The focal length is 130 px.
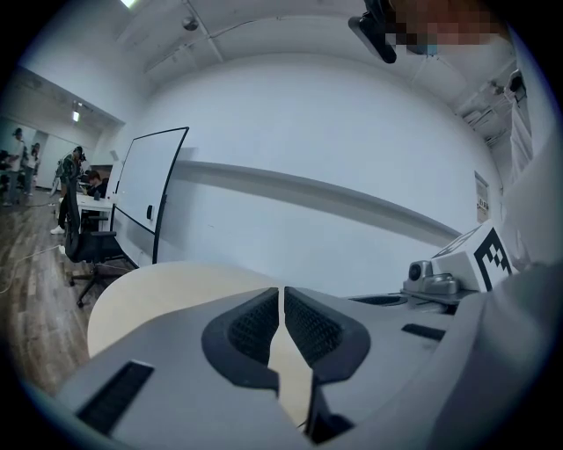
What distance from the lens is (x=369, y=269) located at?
0.929 m

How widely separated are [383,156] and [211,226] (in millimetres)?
1554

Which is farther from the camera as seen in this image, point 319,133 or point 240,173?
point 240,173

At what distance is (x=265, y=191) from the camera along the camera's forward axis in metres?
1.077

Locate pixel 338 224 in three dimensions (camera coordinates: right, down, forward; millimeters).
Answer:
(438, 7, 983)

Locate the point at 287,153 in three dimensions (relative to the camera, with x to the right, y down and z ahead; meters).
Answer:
(0.041, -0.517, 0.907)

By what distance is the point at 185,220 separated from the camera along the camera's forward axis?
47.17 inches

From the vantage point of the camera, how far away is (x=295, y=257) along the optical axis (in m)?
1.022

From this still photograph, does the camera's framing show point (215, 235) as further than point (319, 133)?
Yes

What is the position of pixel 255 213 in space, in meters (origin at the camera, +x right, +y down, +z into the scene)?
(-0.216, -0.087, 1.083)

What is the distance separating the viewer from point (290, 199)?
1.043 metres

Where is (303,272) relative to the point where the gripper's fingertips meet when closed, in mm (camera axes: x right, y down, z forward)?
(161, 338, 897)

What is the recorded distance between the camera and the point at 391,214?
0.916m

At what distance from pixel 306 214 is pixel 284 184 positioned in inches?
12.13

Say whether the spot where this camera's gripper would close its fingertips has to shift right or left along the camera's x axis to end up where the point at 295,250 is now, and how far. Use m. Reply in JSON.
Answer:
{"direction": "right", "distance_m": 0.097}

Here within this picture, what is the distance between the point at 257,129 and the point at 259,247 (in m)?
0.979

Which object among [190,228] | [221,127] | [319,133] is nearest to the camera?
[319,133]

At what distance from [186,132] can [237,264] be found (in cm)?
127.4

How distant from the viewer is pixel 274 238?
3.450ft

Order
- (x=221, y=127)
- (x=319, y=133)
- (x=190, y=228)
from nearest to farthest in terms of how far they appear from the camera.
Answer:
(x=319, y=133)
(x=221, y=127)
(x=190, y=228)

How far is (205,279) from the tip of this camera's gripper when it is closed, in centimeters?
81.0

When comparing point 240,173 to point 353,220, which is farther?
point 240,173

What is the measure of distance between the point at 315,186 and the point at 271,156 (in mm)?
405

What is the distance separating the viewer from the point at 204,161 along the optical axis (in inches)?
39.85

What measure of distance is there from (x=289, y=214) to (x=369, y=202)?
2.115 ft

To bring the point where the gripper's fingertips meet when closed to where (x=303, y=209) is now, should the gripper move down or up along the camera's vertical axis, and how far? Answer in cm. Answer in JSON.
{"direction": "up", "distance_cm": 16.4}

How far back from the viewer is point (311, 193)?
1.021 metres
